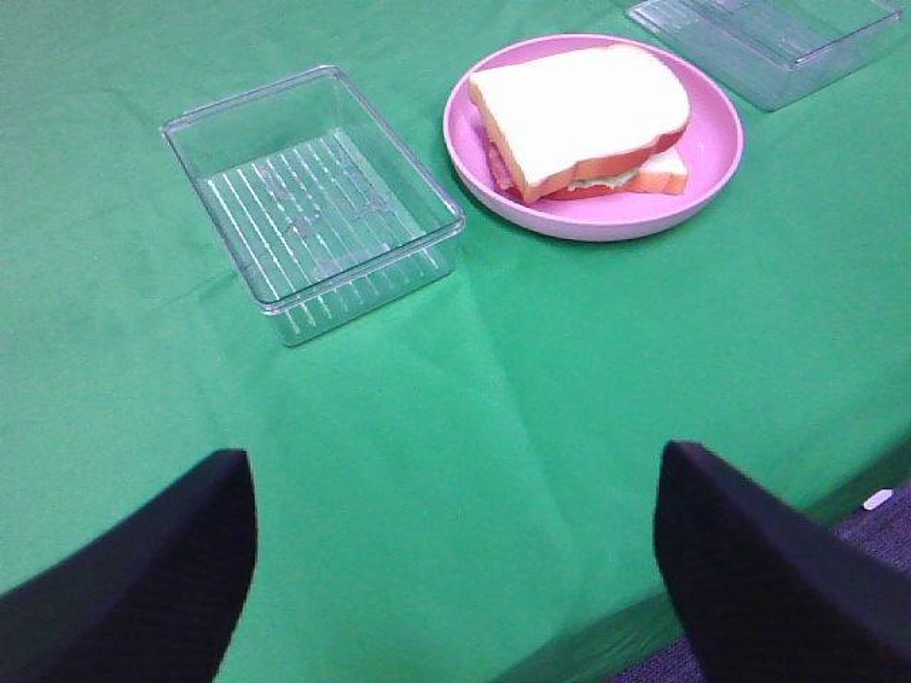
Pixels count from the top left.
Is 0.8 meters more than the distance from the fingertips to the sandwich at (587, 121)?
Yes.
